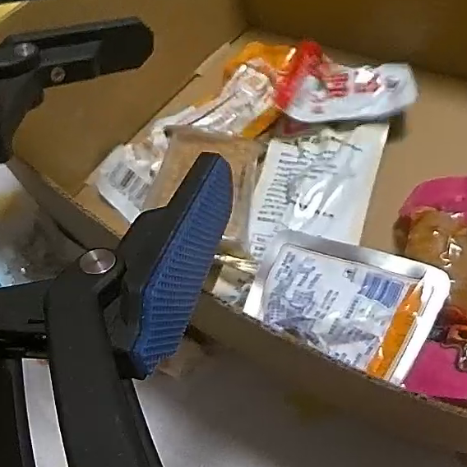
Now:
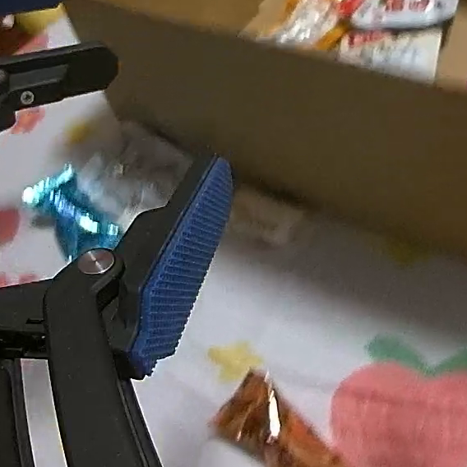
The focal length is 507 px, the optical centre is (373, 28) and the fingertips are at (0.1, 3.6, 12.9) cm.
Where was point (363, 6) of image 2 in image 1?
[300, 90]
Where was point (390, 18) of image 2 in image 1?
[331, 106]
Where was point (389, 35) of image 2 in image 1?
[326, 127]
